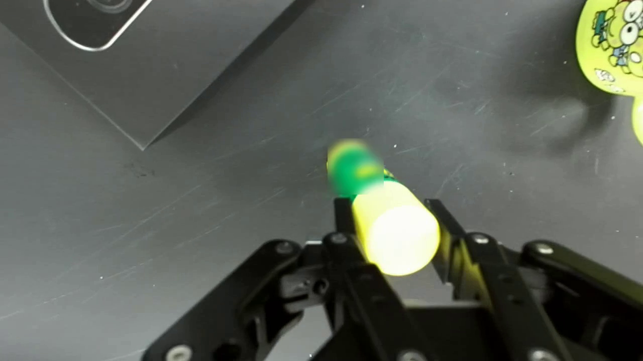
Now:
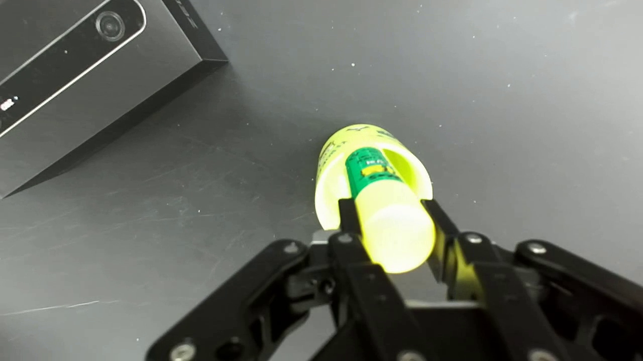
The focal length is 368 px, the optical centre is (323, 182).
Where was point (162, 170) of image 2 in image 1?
[337, 90]
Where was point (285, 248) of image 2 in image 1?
on the gripper
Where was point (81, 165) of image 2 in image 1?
[212, 104]
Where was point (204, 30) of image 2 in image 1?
out of view
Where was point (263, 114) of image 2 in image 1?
out of view
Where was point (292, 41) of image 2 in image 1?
out of view
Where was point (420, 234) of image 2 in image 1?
moved
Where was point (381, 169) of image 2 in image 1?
moved
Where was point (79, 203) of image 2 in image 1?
[215, 168]
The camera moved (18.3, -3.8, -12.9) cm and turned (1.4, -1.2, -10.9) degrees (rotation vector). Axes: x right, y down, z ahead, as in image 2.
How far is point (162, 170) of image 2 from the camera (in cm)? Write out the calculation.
Same point in image 1: (337, 90)
Lens distortion: small
With the camera's turn undone = (337, 90) rotated by (-1.4, 1.2, 10.9) degrees = (361, 104)
Disparity in x = 361 - 162 = 199 px
Pixels from centre = 361 - 323 = 38 px
Depth = (focal length * move right - pixels from centre * move ahead) / disparity = (368 * 18.3 - 38 * (-12.9)) / 199 = (6734.4 - (-490.2)) / 199 = 7224.6 / 199 = 36.3 cm
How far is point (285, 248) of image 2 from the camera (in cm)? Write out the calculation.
Same point in image 1: it moves with the camera, so can't triangulate
Depth ~ 11.8 cm
